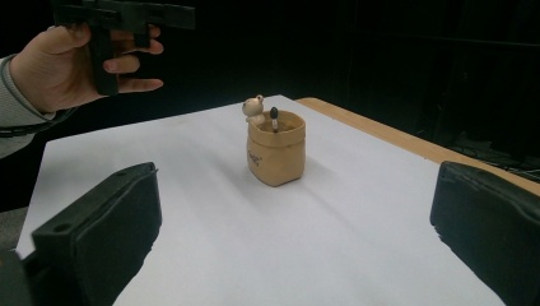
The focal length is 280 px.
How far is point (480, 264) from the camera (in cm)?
6.7
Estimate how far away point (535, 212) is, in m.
0.056
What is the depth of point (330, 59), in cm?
142.7
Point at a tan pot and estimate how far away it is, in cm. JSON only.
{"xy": [277, 149], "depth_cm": 33.0}
